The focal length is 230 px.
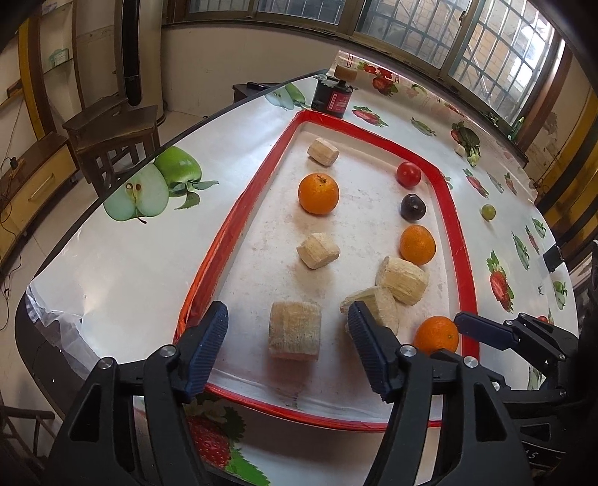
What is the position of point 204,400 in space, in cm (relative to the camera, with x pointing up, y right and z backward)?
(-8.5, -4.5, -10.0)

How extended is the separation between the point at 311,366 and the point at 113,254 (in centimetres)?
15.2

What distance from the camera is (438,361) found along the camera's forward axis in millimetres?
68

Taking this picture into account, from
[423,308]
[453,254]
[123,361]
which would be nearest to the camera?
[123,361]

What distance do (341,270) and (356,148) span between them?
0.609 feet

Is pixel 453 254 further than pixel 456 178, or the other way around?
pixel 456 178

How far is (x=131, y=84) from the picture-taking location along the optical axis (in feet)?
3.443

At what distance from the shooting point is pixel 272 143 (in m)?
0.240

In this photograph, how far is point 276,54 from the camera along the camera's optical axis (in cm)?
106.0

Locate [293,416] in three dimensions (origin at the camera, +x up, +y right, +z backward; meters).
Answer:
(-0.078, 0.003, -0.084)

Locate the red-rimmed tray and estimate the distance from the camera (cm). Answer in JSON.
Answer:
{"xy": [454, 239], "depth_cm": 19.5}

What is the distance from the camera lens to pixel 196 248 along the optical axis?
0.153 m

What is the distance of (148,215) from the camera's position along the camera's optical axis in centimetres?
15.3

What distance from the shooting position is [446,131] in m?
0.477

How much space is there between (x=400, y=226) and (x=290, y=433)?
0.200m

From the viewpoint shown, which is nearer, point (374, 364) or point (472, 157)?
point (374, 364)

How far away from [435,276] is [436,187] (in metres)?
0.137

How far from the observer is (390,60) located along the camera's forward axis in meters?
0.864
